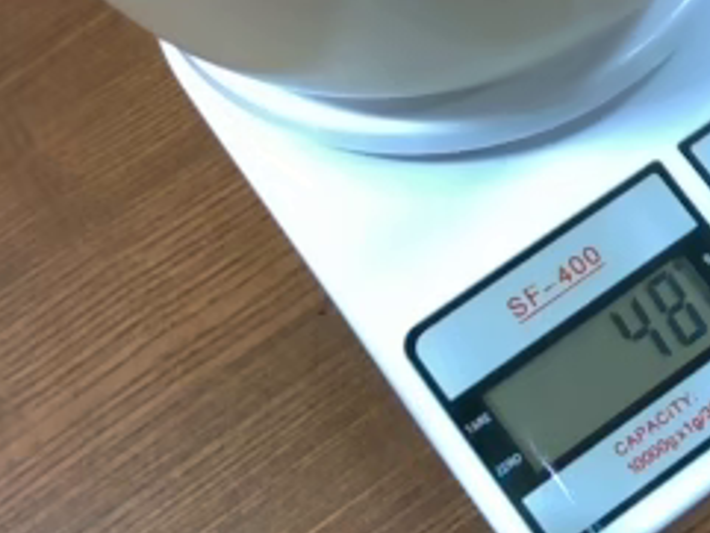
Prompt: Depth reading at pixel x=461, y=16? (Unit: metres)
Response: The camera is 0.152 m from pixel x=461, y=16.

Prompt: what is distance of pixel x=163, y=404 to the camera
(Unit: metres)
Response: It's 0.235 m away.

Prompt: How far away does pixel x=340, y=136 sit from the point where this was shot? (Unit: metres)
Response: Roughly 0.213 m.

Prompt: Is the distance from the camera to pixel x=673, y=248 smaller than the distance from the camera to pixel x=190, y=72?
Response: Yes

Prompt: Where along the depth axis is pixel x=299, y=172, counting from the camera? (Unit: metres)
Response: 0.222 m or so.

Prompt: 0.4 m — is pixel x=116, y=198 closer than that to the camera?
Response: Yes

